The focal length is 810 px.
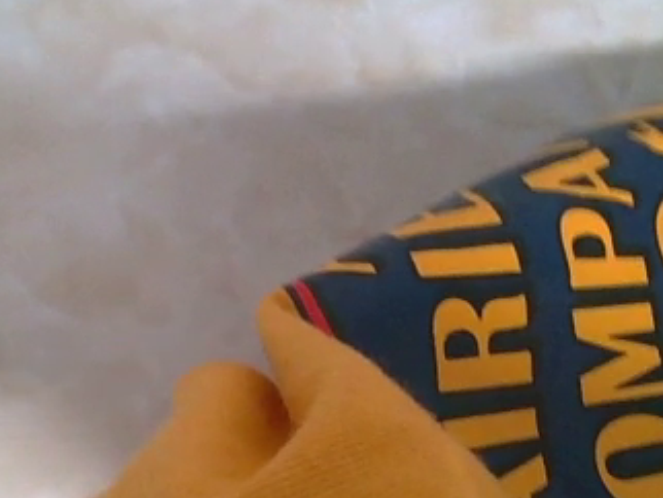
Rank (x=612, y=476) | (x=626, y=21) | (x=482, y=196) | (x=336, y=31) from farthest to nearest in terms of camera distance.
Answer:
1. (x=626, y=21)
2. (x=336, y=31)
3. (x=482, y=196)
4. (x=612, y=476)

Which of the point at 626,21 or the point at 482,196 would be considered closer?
the point at 482,196

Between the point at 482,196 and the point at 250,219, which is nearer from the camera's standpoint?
the point at 482,196

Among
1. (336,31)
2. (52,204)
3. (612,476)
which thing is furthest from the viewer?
(336,31)

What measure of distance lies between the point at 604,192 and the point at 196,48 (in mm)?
109

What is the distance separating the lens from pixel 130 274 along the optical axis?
0.201 metres

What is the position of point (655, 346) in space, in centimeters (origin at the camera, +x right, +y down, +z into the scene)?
(6.2, 1.9, 16.4)

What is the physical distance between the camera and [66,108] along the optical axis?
0.207 meters

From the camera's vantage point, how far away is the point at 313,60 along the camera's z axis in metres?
0.226

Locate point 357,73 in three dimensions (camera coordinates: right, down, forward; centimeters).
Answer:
(0.6, -4.7, 22.8)

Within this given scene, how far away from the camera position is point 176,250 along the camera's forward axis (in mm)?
205

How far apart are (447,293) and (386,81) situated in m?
0.089

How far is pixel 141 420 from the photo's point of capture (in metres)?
0.193

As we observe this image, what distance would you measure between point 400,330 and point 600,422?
0.137 feet

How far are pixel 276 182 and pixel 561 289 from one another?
0.271ft

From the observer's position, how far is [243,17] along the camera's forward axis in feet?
0.735

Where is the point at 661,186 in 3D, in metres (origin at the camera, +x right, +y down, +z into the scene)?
(0.069, -0.013, 0.183)

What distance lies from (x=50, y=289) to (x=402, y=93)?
4.23 inches

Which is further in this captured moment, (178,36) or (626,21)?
(626,21)

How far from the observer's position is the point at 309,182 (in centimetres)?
21.7

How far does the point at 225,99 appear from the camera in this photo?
0.714ft

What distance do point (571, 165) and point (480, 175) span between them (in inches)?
1.80

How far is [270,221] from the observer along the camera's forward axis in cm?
21.2
